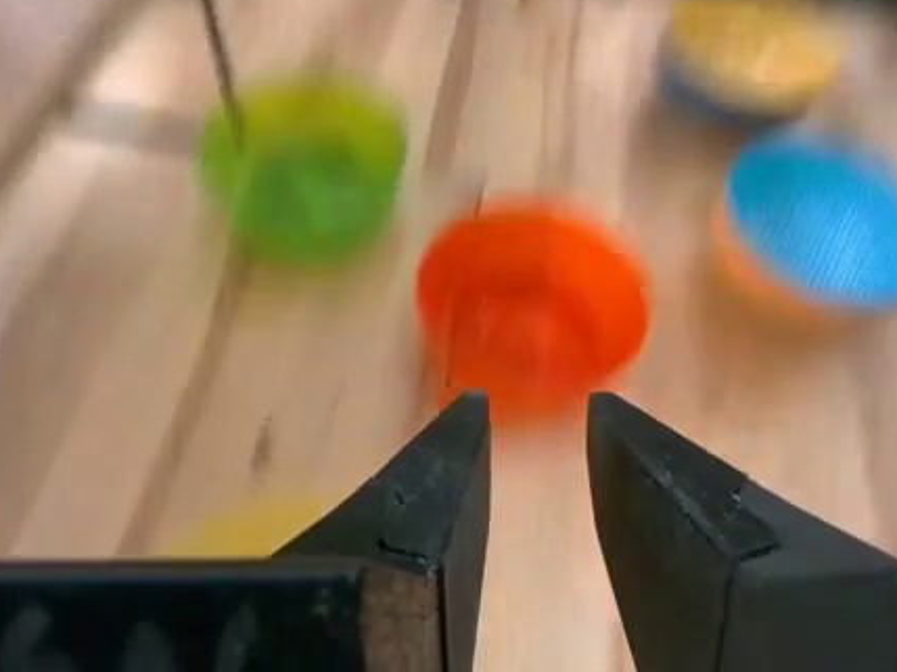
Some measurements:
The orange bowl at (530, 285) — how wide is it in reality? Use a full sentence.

The width across the orange bowl at (530, 285) works out to 11.6cm.

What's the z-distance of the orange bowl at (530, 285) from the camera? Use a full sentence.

The picture puts the orange bowl at (530, 285) at a depth of 39.1cm.

